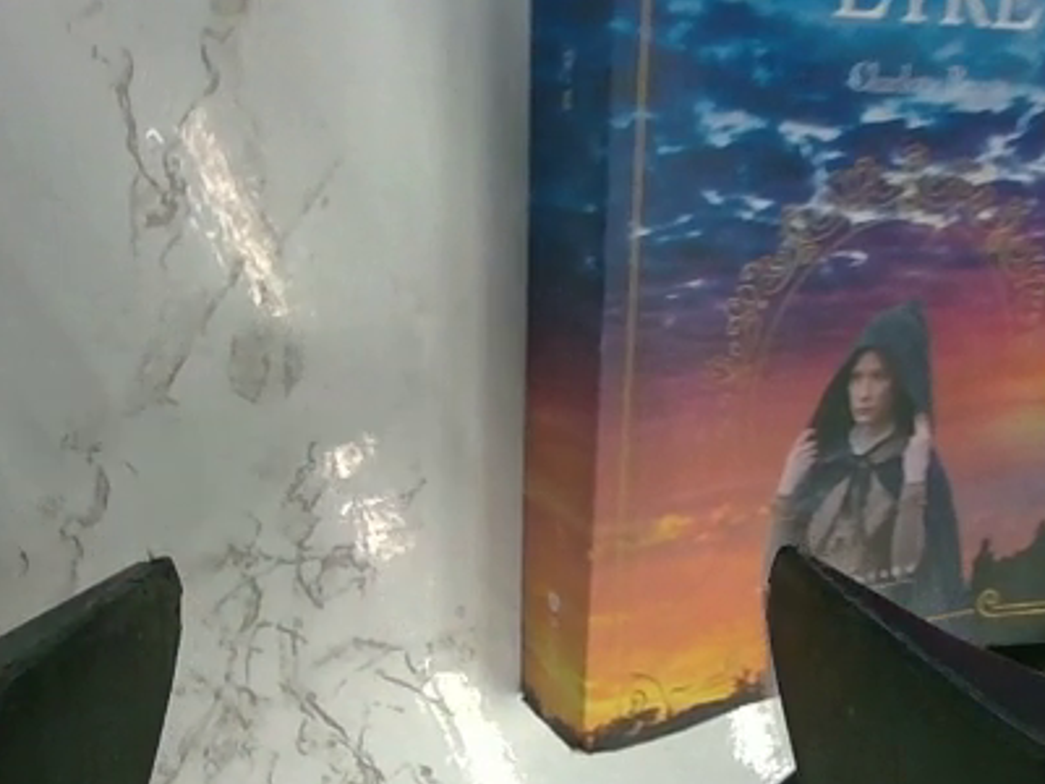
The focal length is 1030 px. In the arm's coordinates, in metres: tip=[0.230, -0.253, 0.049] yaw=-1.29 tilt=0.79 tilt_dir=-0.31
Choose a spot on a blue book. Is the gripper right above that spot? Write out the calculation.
Blue book: at (871, 74)
Going straight down, the gripper lands at: (358, 508)
Offset right in the image ≈ 0.088 m
Offset up in the image ≈ 0.075 m
Image right, in the arm's axes = (cos(yaw), sin(yaw)) = (cos(-1.29), sin(-1.29)) = (0.277, -0.961)
Image up, in the arm's axes = (-sin(yaw), cos(yaw)) = (0.961, 0.277)
Move = offset right × image right + offset up × image up = 0.088 × (0.277, -0.961) + 0.075 × (0.961, 0.277) = (0.096, -0.064) m
New position = tip + move = (0.230, -0.253) + (0.096, -0.064) = (0.326, -0.317) m
Length of the move = √(0.096² + (-0.064)²) = 0.115 m
Lined up (within 0.02 m)? 0.115 ≥ 0.02, so no
